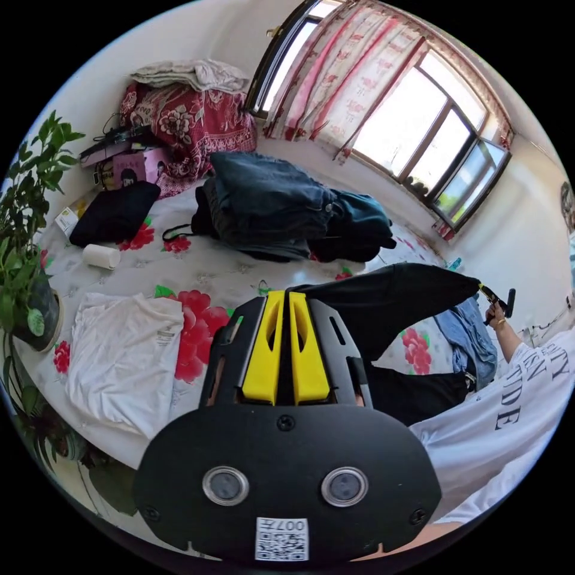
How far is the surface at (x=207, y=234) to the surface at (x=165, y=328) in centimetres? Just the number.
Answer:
30.0
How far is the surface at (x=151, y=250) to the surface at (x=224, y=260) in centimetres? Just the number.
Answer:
20.6
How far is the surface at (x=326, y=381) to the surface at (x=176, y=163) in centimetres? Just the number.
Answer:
80.9
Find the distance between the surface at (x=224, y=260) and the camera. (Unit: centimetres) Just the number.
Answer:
41.1
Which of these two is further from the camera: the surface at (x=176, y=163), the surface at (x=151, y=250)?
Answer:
surface at (x=176, y=163)
